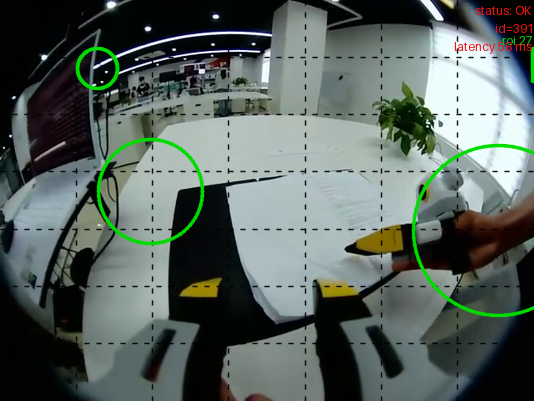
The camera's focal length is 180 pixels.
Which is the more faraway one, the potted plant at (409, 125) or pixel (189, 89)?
pixel (189, 89)
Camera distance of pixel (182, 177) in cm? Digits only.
41.2
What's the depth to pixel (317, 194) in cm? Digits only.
36.6
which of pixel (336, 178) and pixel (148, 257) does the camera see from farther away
pixel (336, 178)
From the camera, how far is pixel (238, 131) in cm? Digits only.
69.9
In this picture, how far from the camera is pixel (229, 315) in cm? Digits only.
17.6
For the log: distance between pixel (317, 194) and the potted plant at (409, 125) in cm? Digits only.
70.1
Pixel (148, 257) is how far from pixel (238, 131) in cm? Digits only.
61.1
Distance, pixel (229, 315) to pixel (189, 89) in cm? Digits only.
389.4
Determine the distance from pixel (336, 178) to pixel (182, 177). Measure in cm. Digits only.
39.6
